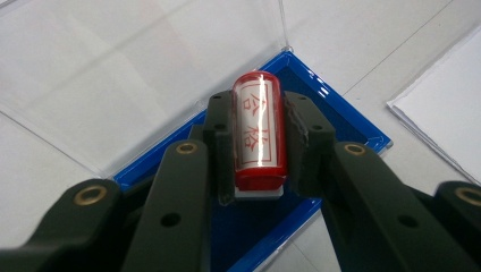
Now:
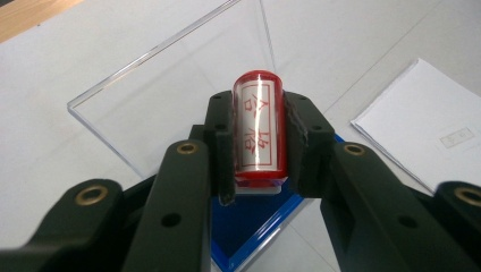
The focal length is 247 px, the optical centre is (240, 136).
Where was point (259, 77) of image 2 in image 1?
moved
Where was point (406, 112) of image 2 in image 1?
[468, 92]
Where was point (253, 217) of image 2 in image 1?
[242, 233]
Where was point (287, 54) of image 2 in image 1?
[302, 12]
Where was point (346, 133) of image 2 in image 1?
[379, 118]
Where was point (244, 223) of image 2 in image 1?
[228, 242]
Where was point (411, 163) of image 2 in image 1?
[474, 165]
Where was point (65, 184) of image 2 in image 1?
[0, 172]
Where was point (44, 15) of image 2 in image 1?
out of view
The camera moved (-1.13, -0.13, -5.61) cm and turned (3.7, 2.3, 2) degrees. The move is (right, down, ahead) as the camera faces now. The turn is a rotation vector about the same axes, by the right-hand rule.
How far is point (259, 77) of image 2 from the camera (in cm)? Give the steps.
Same point in image 1: it moved, so can't triangulate
Estimated depth ≈ 10.6 cm
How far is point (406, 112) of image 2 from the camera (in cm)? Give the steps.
Same point in image 1: (468, 92)
Lens distortion: small
Without the rotation = (468, 92) rotated by (-3.7, -2.3, -2) degrees = (447, 102)
Parallax in x = 447 - 406 = 41 px
Pixels from centre = 447 - 240 = 207 px
Depth = (focal length · move right - pixels from centre · move ahead) / parallax = (247 · (-1.13) - 207 · (-5.61)) / 41 = (-279.11 - (-1161.27)) / 41 = 882.16 / 41 = 21.5 cm
